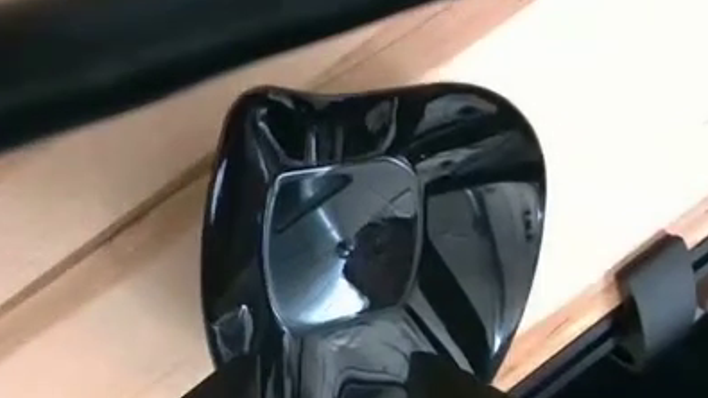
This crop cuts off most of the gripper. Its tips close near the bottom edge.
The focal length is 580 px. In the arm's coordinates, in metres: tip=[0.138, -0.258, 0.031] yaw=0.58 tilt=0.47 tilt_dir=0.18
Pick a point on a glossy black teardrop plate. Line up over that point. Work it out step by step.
Glossy black teardrop plate: pixel (375, 205)
Spot straight below the gripper: (317, 358)
Offset right in the image ~ 0.014 m
Offset up in the image ~ 0.028 m
Image right, in the arm's axes = (cos(yaw), sin(yaw)) = (cos(0.58), sin(0.58)) = (0.836, 0.548)
Image up, in the arm's axes = (-sin(yaw), cos(yaw)) = (-0.548, 0.836)
Move = offset right * image right + offset up * image up = 0.014 * (0.836, 0.548) + 0.028 * (-0.548, 0.836) = (-0.004, 0.031) m
Target = tip + move = (0.138, -0.258) + (-0.004, 0.031) = (0.134, -0.227) m
Distance to move = sqrt((-0.004)**2 + 0.031**2) = 0.031 m
Already lined up (within 0.02 m)? 0.031 >= 0.02, so no
